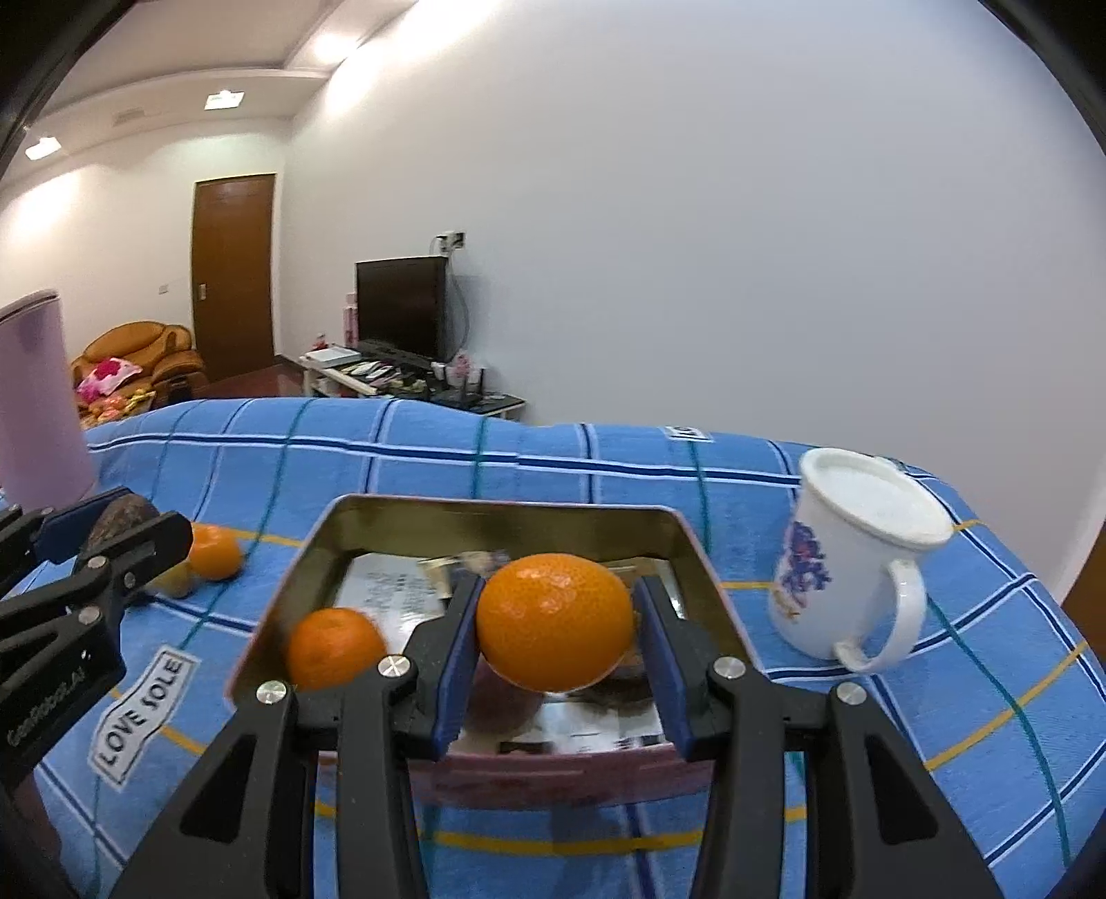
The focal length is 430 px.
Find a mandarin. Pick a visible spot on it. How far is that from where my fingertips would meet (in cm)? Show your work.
Where the fingertips would meet: at (560, 593), depth ≈ 12.9 cm
Mandarin: at (555, 623), depth ≈ 9.3 cm
Ahead = object depth - fingertip depth = 9.3 - 12.9 = -3.6 cm
Right of the fingertips ≈ -0.2 cm
Down from the fingertips ≈ -0.3 cm
Distance = √(ahead² + right² + down²) = √((-3.6)² + (-0.2)² + (-0.3)²) = 3.6 cm
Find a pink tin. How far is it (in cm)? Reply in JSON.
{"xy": [388, 502], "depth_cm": 22.9}
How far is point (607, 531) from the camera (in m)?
0.251
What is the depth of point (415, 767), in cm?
10.5
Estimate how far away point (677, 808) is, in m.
0.126
